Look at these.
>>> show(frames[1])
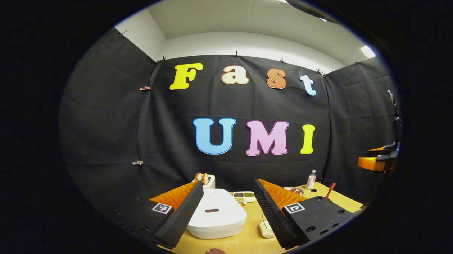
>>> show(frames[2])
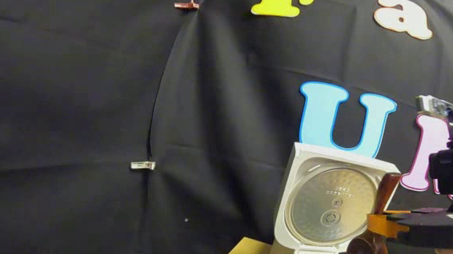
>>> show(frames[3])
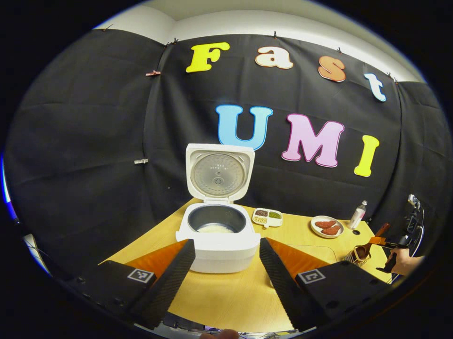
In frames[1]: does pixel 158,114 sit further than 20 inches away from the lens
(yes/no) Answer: yes
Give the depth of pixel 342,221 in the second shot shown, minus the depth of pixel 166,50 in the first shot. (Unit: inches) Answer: -21.5
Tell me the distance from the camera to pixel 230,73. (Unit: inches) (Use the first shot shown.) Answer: 35.9
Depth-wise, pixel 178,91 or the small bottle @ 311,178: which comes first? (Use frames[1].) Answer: small bottle @ 311,178
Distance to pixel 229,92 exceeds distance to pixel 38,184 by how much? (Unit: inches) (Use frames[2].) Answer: 14.5
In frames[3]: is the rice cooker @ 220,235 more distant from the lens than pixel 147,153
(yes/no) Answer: no
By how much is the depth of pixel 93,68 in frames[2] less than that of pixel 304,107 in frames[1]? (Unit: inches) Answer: 6.5
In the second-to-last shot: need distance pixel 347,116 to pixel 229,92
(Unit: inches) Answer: 16.1
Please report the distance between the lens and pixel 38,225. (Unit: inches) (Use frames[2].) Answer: 19.8
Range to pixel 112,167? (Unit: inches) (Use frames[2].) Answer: 29.8
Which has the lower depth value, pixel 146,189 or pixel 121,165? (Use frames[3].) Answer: pixel 121,165
